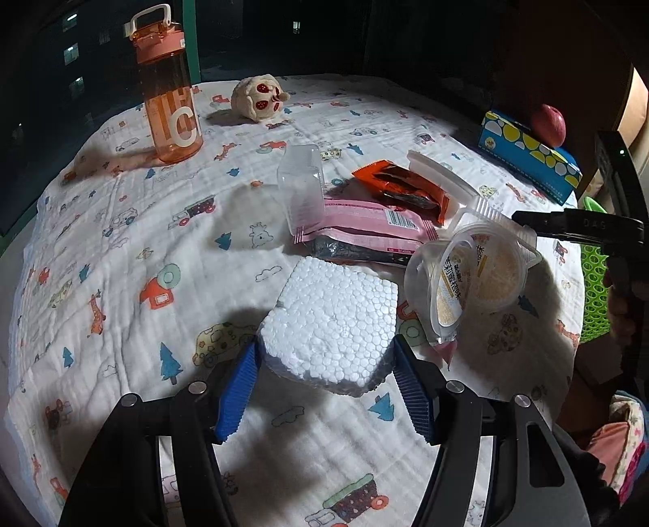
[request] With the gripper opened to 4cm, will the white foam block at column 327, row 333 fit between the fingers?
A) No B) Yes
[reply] A)
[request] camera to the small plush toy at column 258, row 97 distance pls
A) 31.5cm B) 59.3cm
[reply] A)
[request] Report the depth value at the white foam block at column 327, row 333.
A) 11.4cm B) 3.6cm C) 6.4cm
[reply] A)
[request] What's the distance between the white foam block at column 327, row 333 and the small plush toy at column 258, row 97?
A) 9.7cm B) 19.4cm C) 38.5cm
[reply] C)
